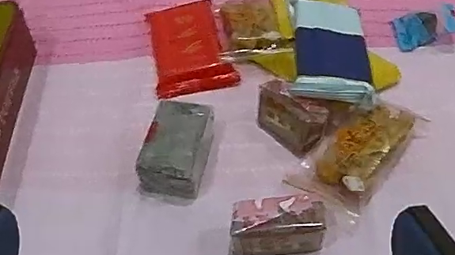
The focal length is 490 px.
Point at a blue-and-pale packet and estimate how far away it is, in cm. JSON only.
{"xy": [326, 54], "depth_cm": 32.6}
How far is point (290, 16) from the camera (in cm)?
40.6
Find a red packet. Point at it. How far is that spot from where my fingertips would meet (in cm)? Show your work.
Where the fingertips would meet: pixel (201, 191), depth ≈ 13.1 cm
Red packet: pixel (190, 46), depth ≈ 38.8 cm
Ahead = object depth − fingertip depth = 38.8 − 13.1 = 25.7 cm
Right of the fingertips ≈ -1.0 cm
Down from the fingertips ≈ -5.0 cm
Total distance = √(ahead² + right² + down²) = √(25.7² + (-1.0)² + (-5.0)²) = 26.2 cm
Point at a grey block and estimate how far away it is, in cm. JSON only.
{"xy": [177, 158], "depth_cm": 28.5}
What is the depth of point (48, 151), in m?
0.332
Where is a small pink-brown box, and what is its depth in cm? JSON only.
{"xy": [278, 226], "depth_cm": 23.9}
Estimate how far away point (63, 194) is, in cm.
30.3
